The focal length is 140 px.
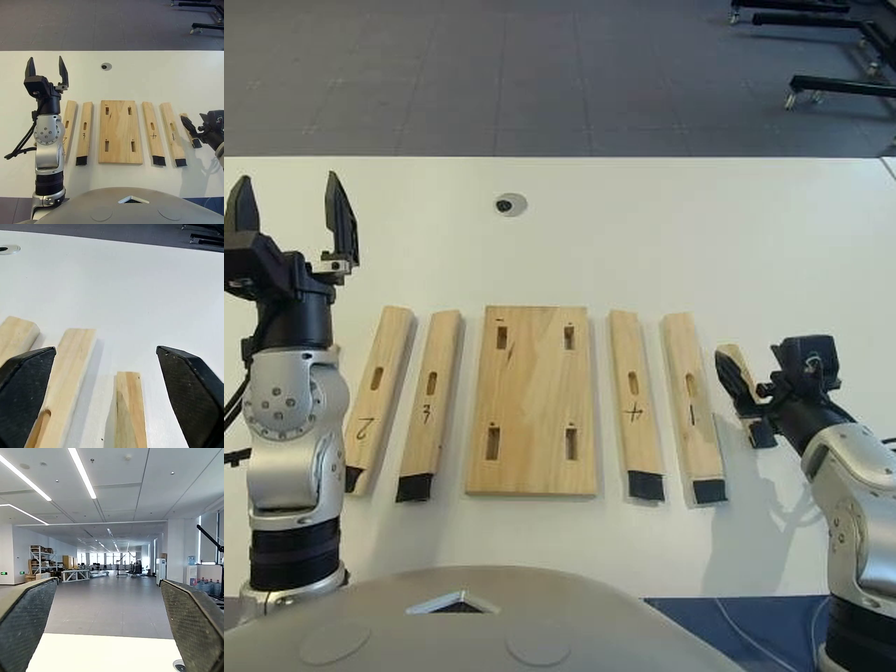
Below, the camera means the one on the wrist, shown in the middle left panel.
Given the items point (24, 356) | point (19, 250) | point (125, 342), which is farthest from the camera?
point (19, 250)

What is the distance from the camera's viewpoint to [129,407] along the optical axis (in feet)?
0.425

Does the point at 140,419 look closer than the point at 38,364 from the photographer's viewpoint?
No

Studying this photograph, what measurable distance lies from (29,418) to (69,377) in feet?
0.237

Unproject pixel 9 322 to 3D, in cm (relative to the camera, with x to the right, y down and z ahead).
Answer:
(-13.0, -1.8, 17.7)

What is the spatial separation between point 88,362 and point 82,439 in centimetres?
7.2

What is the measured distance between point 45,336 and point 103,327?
81 mm

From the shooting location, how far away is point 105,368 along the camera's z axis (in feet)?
0.563

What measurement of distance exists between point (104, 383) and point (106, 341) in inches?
2.39

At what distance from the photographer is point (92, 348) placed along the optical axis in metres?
0.175

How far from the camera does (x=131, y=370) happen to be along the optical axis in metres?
0.175

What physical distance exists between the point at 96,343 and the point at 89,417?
0.089 metres

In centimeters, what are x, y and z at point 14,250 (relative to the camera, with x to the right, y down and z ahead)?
(-23.6, -20.7, 34.8)

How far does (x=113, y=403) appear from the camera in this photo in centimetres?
14.9

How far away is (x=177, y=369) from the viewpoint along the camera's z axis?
76 mm

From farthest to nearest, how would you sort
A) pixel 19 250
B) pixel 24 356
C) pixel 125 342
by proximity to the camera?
1. pixel 19 250
2. pixel 125 342
3. pixel 24 356

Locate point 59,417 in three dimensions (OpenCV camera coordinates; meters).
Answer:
(-0.043, 0.068, 0.115)

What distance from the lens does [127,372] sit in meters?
0.154

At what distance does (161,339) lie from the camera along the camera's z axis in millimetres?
212

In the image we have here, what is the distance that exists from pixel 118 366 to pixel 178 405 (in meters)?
0.105

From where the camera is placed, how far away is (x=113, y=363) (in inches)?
7.00

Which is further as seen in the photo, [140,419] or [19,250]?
[19,250]

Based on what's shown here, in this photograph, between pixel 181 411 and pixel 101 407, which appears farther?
pixel 101 407
